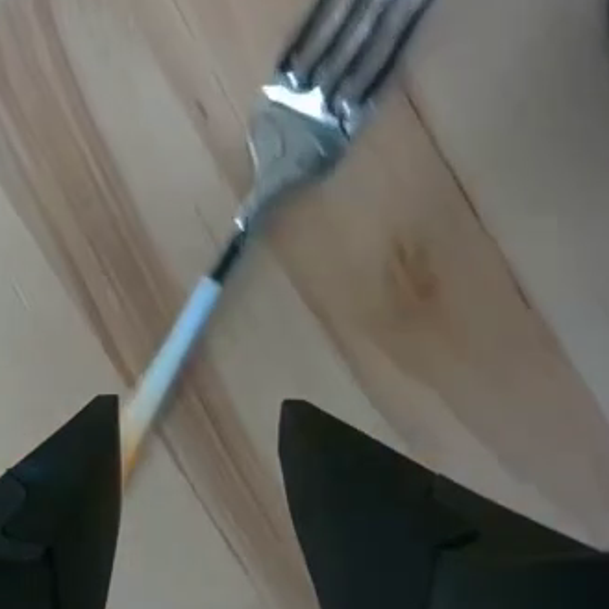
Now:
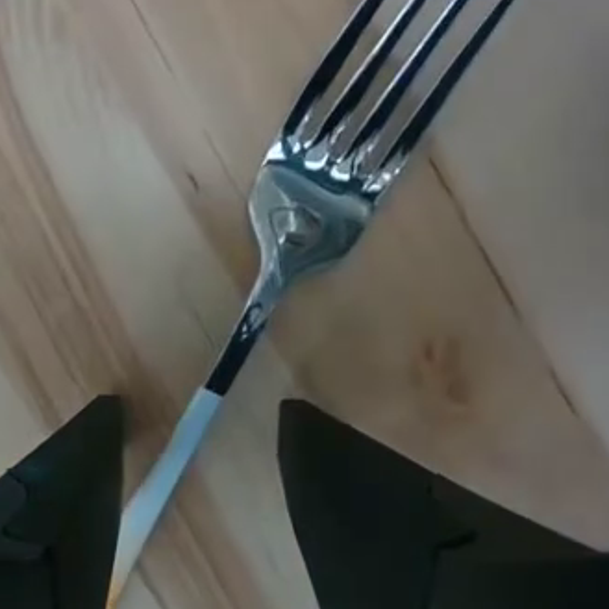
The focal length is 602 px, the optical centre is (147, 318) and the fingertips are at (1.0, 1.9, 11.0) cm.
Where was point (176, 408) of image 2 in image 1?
[183, 293]
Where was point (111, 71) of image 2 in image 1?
[139, 27]
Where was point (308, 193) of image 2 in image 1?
[295, 120]
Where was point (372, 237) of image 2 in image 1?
[351, 155]
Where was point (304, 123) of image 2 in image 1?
[292, 63]
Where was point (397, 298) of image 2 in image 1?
[371, 207]
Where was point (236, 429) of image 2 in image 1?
[235, 314]
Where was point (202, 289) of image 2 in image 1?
[209, 199]
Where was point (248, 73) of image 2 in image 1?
[249, 25]
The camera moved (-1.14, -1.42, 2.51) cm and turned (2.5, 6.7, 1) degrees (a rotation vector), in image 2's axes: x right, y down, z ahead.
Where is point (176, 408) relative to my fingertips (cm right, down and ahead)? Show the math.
Same point in image 1: (183, 293)
Lens distortion: small
Without the rotation = (183, 293) rotated by (-2.5, -6.7, -1) degrees = (112, 319)
Shift in y = 319 − 408 = -89 px
Pixels from centre = 319 − 318 = 1 px
Depth = (focal length × move down − pixels from centre × move ahead) ÷ shift = (602 × (-1.42) − 1 × 2.51) ÷ (-89) = (-854.84 − 2.51) ÷ (-89) = -857.35 ÷ (-89) = 9.6 cm
Right of the camera = (x − centre x) × depth ÷ focal length = (176 − 147) × 9.6 ÷ 602 = 0.5 cm
Down from the camera = (y − centre y) × depth ÷ focal length = (408 − 318) × 9.6 ÷ 602 = 1.4 cm
Offset = (right, down, depth) − fingertips = (0.5, 1.4, 9.6) − (1.0, 1.9, 11.0) = (-0.5, -0.5, -1.4) cm
Between the fingers? yes
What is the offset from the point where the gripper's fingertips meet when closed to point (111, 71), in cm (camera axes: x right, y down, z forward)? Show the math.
Same point in image 1: (139, 27)
Lens distortion: small
Without the rotation = (139, 27) rotated by (-2.5, -6.7, -1) degrees = (64, 57)
Shift in x = 64 − 111 = -47 px
Pixels from centre = 64 − 147 = -83 px
Depth = (focal length × move right − pixels from centre × move ahead) ÷ shift = (602 × (-1.14) − (-83) × 2.51) ÷ (-47) = (-686.28 − (-208.33)) ÷ (-47) = -477.95 ÷ (-47) = 10.2 cm
Right of the camera = (x − centre x) × depth ÷ focal length = (111 − 147) × 10.2 ÷ 602 = -0.6 cm
Down from the camera = (y − centre y) × depth ÷ focal length = (71 − 318) × 10.2 ÷ 602 = -4.2 cm
Offset = (right, down, depth) − fingertips = (-0.6, -4.2, 10.2) − (1.0, 1.9, 11.0) = (-1.6, -6.1, -0.8) cm
Between the fingers? no
